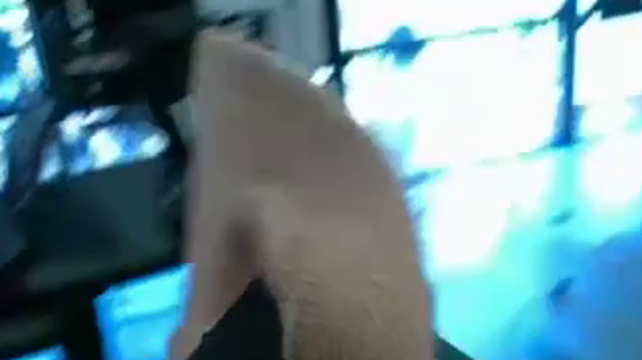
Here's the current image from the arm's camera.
closer to viewer the spot at pixel <44, 327> vs the spot at pixel <456, 68> - The spot at pixel <44, 327>
further back: the spot at pixel <389, 84> or the spot at pixel <306, 307> - The spot at pixel <389, 84>
far object the spot at pixel <399, 40> vs the spot at pixel <629, 72> - The spot at pixel <629, 72>
viewer distance to the spot at pixel <413, 14> - 3.40 m
straight-line distance the spot at pixel <456, 68> to the spot at pixel <413, 14> - 0.42 m
line length the spot at pixel <44, 327> to the spot at pixel <306, 307> - 1.13 m
distance from the spot at pixel <629, 72> to the spot at pixel <389, 84> - 1.48 m
